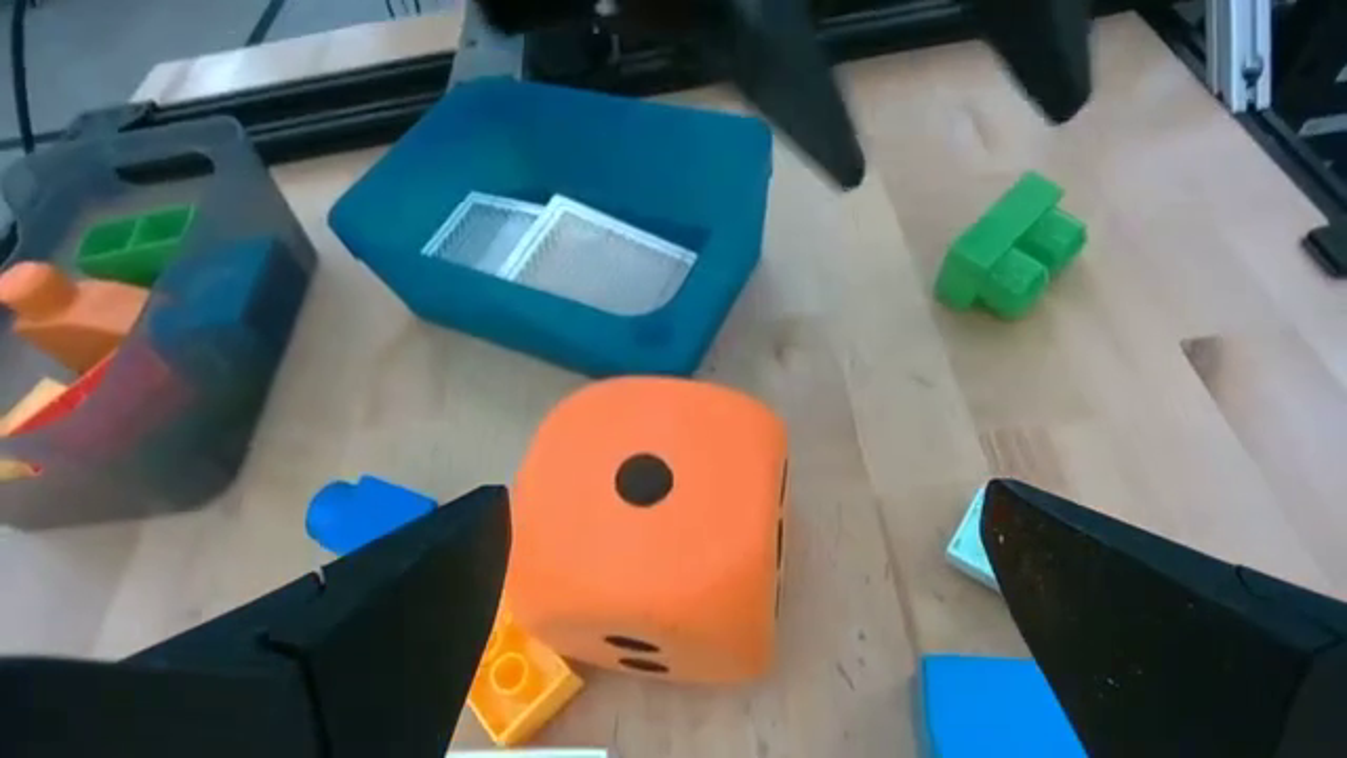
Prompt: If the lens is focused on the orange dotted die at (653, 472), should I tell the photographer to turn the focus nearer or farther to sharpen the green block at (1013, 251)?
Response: farther

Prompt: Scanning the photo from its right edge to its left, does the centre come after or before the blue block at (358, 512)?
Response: before

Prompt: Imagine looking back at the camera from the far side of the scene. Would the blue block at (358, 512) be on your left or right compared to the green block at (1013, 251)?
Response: right

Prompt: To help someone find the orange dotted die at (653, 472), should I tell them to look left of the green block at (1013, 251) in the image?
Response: yes

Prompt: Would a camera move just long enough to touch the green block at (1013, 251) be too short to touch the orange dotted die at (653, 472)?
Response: no

